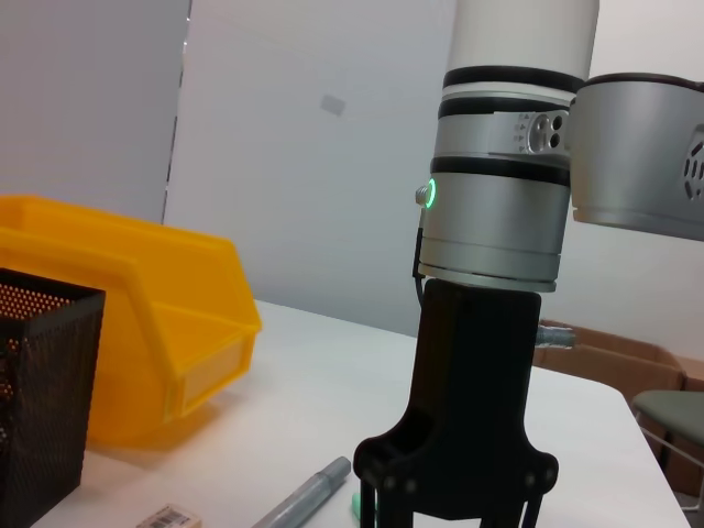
depth of the spot at (400, 263) (m) ... 0.915
camera range to the spot at (674, 388) (m) ... 2.360
the spot at (166, 134)/the spot at (509, 328) farther from lens ... spot at (166, 134)
dist the spot at (400, 263) to the spot at (166, 134) (m) ... 0.352
distance from camera to the spot at (678, 463) (m) ... 2.366
the spot at (41, 202) or the spot at (640, 395) farther away ... spot at (640, 395)
